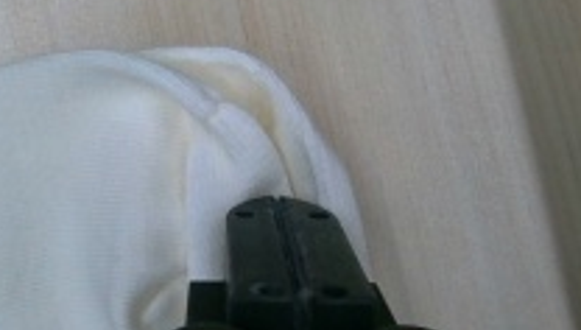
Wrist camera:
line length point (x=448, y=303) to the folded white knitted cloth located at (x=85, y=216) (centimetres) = 8
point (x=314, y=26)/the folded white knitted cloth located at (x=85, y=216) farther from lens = point (x=314, y=26)
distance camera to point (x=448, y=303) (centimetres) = 13
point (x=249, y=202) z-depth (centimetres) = 10
